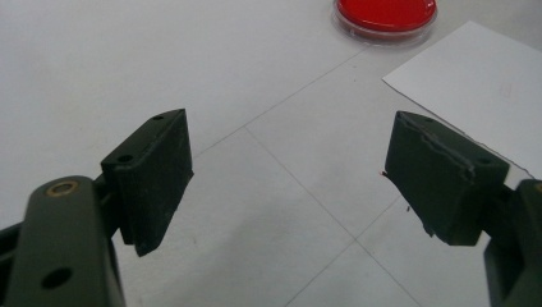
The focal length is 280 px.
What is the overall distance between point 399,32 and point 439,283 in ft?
0.551

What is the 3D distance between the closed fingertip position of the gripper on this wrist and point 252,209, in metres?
0.051

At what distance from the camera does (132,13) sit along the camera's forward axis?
250mm

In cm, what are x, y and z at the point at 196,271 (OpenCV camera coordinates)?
(-3.5, 5.4, 12.7)

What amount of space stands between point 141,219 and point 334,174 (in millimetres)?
105

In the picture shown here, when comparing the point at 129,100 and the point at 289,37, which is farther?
the point at 289,37

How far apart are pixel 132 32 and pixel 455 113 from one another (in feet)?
0.831

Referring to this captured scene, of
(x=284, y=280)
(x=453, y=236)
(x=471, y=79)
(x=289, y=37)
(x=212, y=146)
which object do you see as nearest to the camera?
(x=453, y=236)

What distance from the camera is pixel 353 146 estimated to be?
0.163 m

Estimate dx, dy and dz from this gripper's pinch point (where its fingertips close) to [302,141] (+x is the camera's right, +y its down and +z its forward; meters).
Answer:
(0.014, -0.003, 0.058)

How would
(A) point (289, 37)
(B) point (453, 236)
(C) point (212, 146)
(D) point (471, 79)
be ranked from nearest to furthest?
(B) point (453, 236) < (C) point (212, 146) < (D) point (471, 79) < (A) point (289, 37)

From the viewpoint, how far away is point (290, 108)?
0.181 m

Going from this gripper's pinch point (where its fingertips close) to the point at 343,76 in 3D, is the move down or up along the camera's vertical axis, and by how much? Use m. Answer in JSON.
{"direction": "up", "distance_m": 0.050}

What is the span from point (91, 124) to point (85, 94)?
3.2 cm

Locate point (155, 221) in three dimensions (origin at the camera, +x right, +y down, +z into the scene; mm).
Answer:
(-33, 19, 79)

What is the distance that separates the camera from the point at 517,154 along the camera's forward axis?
15.5 cm

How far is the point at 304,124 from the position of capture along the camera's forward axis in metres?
0.173

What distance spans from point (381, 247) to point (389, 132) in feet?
0.231

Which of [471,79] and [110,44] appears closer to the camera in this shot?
[471,79]

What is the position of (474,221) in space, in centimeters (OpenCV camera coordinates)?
(5.3, 1.8, 7.1)

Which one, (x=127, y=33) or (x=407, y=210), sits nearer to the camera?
(x=407, y=210)

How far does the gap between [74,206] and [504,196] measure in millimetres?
101

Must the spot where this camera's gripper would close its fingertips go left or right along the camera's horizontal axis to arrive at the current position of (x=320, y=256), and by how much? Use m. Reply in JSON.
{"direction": "right", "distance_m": 0.018}

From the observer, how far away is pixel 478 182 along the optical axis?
2.65 inches

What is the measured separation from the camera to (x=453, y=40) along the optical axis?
8.36 inches

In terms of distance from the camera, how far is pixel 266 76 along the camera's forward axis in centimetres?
19.8

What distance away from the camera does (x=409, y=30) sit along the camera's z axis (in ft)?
0.664
